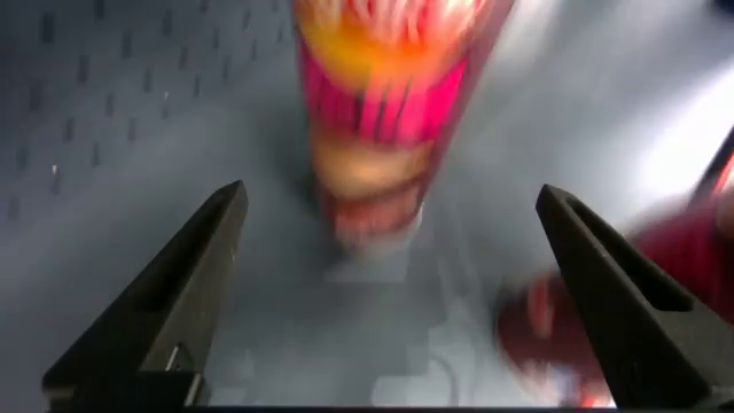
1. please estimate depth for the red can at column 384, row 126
0.113 metres
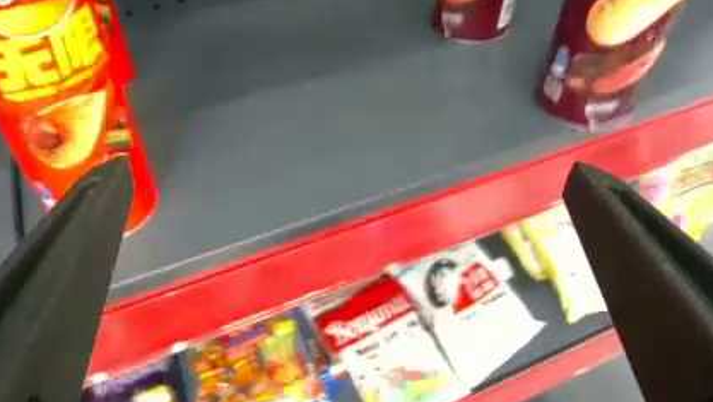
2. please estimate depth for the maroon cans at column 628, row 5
0.335 metres
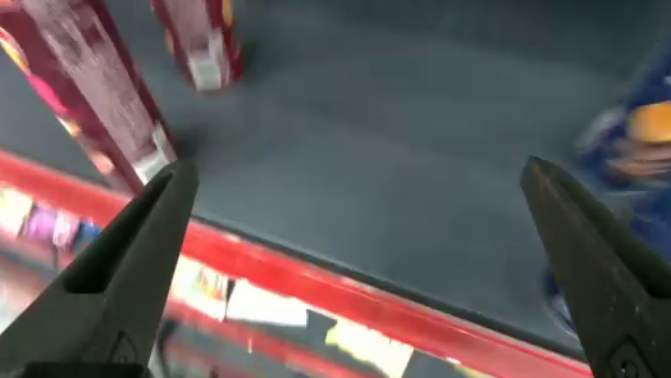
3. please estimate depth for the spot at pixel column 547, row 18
0.407 metres
